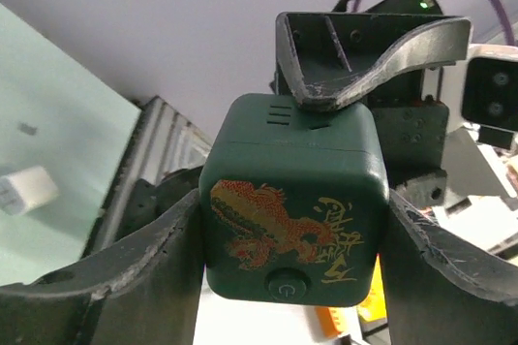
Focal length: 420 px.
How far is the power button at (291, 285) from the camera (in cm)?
13.0
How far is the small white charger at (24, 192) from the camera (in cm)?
43.0
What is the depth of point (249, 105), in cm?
14.9
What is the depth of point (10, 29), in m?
0.569
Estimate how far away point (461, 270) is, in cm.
7.5
